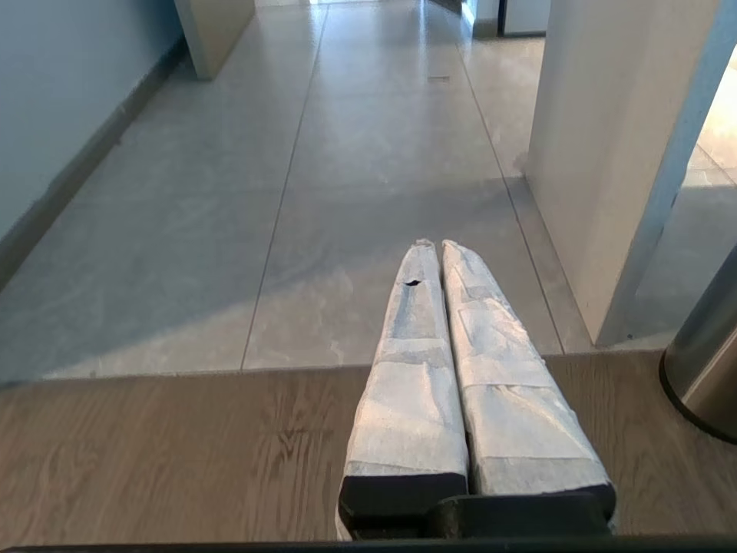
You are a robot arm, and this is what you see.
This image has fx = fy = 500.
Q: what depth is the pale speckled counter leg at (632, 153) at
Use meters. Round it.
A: 0.75 meters.
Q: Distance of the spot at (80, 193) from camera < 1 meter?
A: No.
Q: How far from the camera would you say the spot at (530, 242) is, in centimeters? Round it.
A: 119 centimeters.
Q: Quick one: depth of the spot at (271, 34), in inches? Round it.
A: 97 inches.
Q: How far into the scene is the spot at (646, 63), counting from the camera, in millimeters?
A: 690 millimeters.
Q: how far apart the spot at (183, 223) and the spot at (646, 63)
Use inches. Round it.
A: 44 inches.
